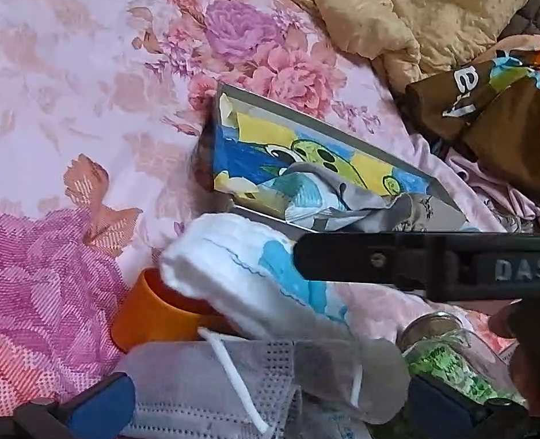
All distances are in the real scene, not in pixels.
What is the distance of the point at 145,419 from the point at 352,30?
0.658m

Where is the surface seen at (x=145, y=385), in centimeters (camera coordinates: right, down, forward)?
(-4.5, 5.9, 14.2)

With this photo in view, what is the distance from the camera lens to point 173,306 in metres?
0.190

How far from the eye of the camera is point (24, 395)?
4.74 inches

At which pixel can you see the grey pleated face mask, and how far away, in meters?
(219, 394), 0.126 meters

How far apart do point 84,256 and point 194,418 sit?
11.8 centimetres

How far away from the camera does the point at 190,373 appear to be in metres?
0.137

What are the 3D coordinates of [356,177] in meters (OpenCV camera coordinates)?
(0.109, -0.054, 0.542)

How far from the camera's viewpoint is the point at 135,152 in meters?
0.293

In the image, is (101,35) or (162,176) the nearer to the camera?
(162,176)

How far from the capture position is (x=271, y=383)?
0.420 feet

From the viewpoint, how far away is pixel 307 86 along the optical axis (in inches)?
24.06

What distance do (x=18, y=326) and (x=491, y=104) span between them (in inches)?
29.94

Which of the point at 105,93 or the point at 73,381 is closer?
the point at 73,381

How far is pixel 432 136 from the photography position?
2.318ft

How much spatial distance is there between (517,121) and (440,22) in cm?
26.2

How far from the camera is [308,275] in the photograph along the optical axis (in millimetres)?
168

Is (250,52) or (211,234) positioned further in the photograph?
(250,52)
